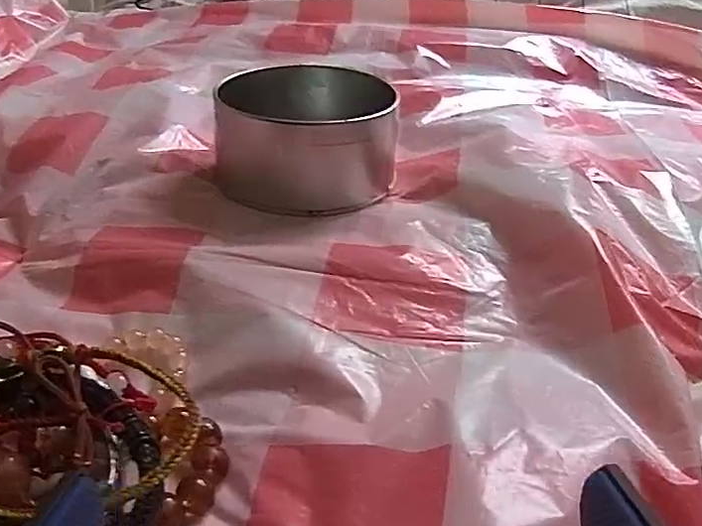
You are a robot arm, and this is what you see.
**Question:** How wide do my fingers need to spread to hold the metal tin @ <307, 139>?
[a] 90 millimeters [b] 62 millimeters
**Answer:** a

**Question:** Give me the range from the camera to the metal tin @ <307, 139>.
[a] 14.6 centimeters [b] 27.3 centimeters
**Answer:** b

